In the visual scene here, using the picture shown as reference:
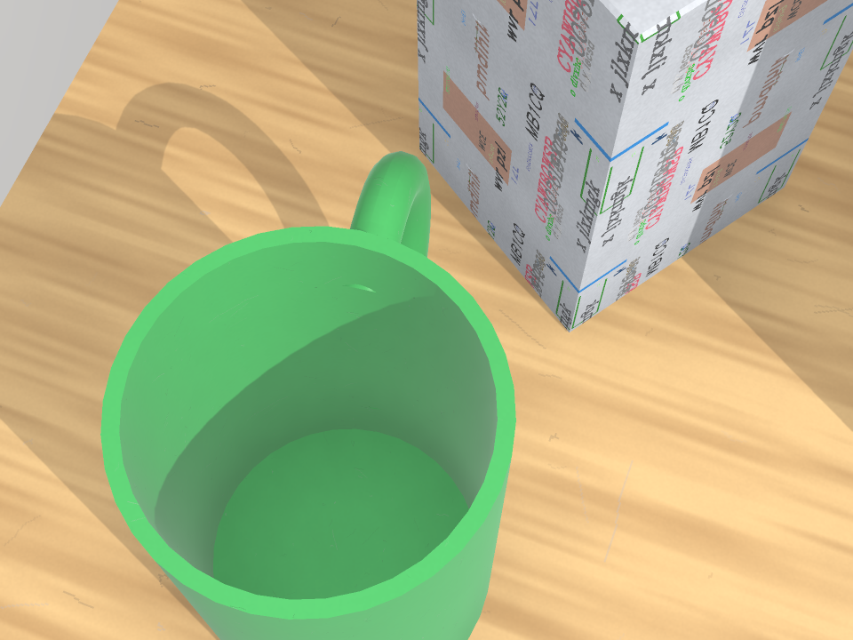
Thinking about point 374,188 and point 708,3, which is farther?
point 374,188

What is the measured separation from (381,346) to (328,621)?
0.074 metres

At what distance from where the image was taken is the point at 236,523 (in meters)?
0.311

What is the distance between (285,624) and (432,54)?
148 millimetres

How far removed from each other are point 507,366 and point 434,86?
11.7 centimetres

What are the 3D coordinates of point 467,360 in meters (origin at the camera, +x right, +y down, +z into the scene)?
(0.007, 0.007, 0.238)

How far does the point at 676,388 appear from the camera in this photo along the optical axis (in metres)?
0.328

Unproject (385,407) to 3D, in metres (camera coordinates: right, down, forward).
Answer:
(-0.009, 0.020, 0.301)

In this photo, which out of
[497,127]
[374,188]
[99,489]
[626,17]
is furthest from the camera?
[99,489]

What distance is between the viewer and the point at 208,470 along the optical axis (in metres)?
0.287

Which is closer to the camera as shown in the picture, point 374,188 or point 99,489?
point 374,188

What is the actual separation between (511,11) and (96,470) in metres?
0.149

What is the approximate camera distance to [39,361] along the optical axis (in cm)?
33.2

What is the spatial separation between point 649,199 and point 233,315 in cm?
9.7

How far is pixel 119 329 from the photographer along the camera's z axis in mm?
335

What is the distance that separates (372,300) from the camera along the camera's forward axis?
248 mm

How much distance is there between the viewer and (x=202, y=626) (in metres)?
0.306

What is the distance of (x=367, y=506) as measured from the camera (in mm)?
313

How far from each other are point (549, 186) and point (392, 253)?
72 mm

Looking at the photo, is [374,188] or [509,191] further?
[509,191]

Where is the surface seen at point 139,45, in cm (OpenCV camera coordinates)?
(-7.9, -7.5, 36.8)

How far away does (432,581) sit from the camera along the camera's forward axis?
8.24 inches

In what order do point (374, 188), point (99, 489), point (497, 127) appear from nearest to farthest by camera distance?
1. point (374, 188)
2. point (497, 127)
3. point (99, 489)
